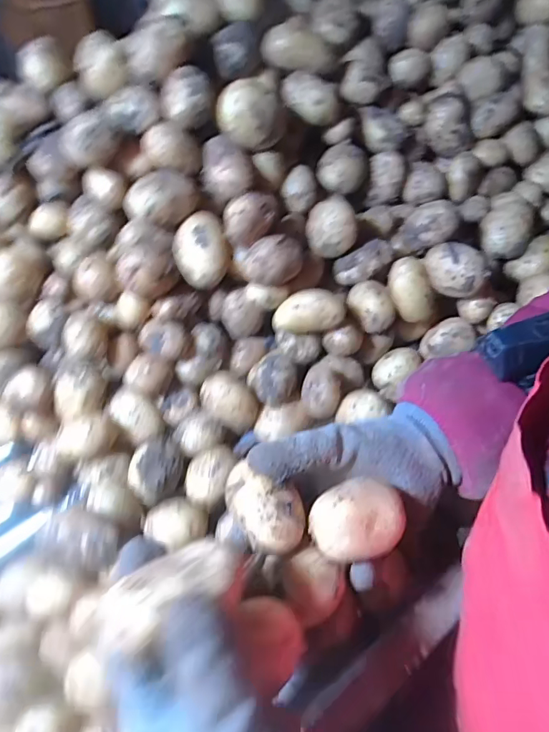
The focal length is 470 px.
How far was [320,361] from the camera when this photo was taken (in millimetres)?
472

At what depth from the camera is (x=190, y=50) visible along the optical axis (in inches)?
17.68

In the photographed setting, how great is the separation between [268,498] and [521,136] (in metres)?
0.57

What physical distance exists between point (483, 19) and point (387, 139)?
27.2 cm

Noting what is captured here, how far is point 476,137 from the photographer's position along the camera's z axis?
0.57 meters

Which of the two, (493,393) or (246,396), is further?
(246,396)

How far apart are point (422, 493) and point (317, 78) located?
16.69 inches

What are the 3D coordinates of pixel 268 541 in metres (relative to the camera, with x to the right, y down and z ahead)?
(-0.003, 0.101, 0.270)

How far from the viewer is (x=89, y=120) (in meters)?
0.42

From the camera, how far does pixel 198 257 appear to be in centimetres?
44.2

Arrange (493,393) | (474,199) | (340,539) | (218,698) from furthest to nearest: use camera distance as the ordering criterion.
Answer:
(474,199) > (493,393) > (340,539) > (218,698)

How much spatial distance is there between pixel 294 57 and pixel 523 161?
0.33 m

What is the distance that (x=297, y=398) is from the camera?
0.45m

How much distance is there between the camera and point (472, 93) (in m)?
0.57

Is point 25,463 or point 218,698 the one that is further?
point 25,463

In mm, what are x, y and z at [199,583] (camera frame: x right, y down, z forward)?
(-34, 100, 214)

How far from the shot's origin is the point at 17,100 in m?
0.44

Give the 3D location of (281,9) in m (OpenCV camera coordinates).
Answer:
(0.007, -0.399, 0.524)

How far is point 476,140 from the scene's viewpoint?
0.57 metres

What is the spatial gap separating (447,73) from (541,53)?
0.17 meters

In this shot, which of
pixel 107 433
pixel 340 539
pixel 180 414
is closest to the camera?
pixel 340 539

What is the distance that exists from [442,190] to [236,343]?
0.999 ft

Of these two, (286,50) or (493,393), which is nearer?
(493,393)
